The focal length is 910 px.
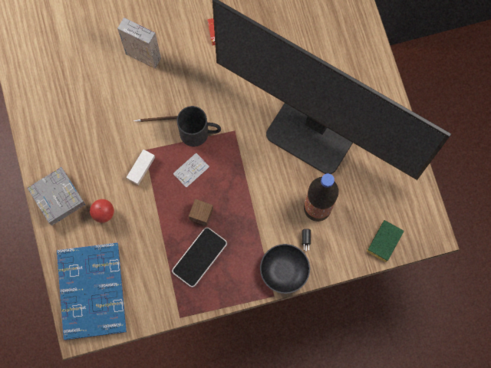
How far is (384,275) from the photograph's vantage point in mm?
3226

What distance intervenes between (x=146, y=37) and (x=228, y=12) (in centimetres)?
37.8

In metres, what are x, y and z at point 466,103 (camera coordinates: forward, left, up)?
(3.387, -0.821, 0.298)

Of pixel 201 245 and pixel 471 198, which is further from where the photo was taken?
pixel 471 198

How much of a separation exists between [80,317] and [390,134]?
0.93 meters

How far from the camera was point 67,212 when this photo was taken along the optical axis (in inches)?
95.48

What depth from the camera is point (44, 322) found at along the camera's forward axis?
3.18 metres

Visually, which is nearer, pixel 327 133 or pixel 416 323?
pixel 327 133

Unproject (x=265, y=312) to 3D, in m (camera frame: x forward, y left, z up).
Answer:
(3.192, -0.069, -0.451)

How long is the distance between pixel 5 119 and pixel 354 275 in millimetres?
1582

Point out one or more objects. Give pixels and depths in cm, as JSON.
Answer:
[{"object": "cube", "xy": [201, 212], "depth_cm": 240.5}, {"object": "block", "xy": [140, 167], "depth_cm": 246.4}]

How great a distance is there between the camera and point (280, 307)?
10.488ft

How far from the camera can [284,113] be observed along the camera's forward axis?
2518 mm

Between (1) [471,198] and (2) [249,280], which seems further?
(1) [471,198]

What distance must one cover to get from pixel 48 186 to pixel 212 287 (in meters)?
0.52

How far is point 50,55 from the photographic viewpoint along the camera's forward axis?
2.57 meters

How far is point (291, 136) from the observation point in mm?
2502

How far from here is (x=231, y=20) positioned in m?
2.11
